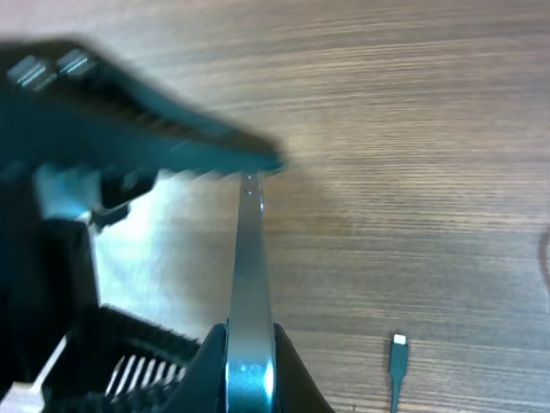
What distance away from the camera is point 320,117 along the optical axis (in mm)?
316

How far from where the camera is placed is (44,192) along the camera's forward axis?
136 mm

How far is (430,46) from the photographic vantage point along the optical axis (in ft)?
1.027

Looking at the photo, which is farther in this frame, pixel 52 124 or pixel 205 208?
pixel 205 208

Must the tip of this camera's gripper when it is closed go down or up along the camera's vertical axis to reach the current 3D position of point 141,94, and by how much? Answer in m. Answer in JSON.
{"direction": "up", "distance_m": 0.069}

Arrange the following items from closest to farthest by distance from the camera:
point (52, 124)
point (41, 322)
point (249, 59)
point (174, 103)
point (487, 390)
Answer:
point (52, 124) < point (174, 103) < point (41, 322) < point (487, 390) < point (249, 59)

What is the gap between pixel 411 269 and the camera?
29.2 centimetres

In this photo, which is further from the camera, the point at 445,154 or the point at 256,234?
the point at 445,154

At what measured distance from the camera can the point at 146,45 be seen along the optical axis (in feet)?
1.138

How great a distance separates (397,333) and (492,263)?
0.087m

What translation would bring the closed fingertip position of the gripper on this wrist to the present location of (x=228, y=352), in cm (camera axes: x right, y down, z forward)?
(-0.2, -0.5, -1.9)

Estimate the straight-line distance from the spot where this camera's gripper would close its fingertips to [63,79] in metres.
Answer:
0.088

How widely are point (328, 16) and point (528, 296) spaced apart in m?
0.272

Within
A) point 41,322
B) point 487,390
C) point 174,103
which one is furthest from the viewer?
point 487,390

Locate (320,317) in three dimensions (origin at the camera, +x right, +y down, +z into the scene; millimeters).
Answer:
(35, 87, 295)

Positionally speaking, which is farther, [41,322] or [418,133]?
[418,133]

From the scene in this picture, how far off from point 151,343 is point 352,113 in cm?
23.8

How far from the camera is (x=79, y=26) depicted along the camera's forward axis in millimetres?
360

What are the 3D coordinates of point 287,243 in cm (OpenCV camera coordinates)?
(0.9, 3.0, 30.6)

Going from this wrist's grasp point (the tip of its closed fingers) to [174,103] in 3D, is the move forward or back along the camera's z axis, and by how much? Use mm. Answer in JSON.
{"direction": "forward", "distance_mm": 18}

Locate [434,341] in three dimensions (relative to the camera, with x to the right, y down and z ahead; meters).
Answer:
(0.118, 0.100, 0.284)

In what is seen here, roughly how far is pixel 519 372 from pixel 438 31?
26.7 centimetres

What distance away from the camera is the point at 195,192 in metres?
0.321

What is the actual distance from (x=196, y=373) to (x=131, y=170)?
0.051 meters

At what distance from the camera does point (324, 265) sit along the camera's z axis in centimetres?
30.0

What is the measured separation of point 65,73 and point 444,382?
0.998ft

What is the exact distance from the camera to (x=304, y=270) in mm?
301
